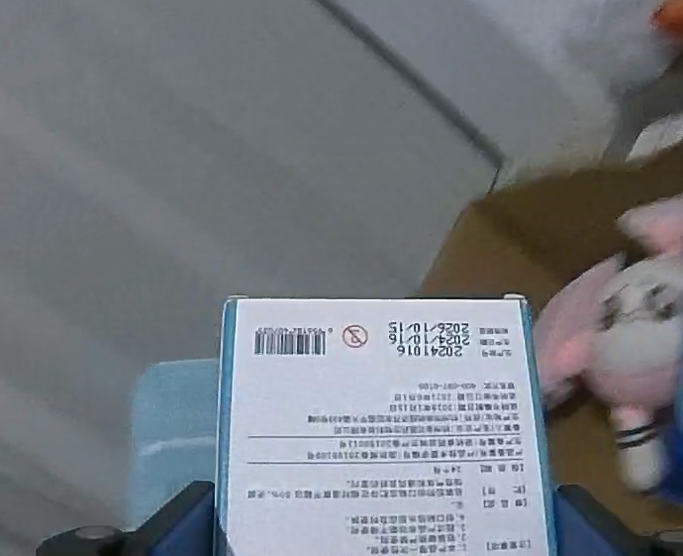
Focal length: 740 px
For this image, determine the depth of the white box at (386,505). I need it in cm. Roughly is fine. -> 13 cm
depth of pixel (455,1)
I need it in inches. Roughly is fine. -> 53 in
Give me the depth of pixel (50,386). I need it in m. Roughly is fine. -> 1.25 m
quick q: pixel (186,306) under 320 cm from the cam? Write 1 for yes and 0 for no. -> 1
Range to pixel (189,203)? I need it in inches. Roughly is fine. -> 55 in
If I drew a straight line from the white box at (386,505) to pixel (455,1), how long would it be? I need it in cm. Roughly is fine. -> 138 cm
